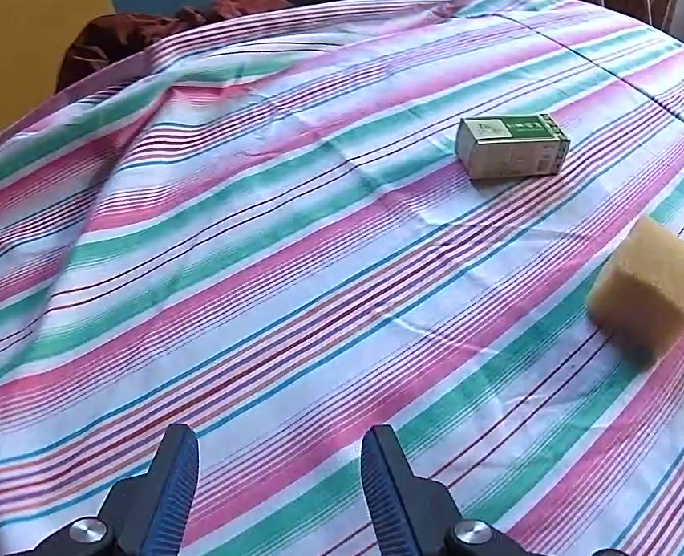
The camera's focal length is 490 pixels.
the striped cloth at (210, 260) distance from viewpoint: 25.9 centimetres
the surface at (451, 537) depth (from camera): 7.4 centimetres
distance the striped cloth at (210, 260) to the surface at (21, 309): 11.3 centimetres
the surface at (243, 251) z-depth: 26.4 centimetres
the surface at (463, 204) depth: 29.1 centimetres
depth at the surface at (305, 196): 29.2 centimetres
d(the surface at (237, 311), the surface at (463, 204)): 14.8 centimetres
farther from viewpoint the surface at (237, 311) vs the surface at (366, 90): the surface at (366, 90)
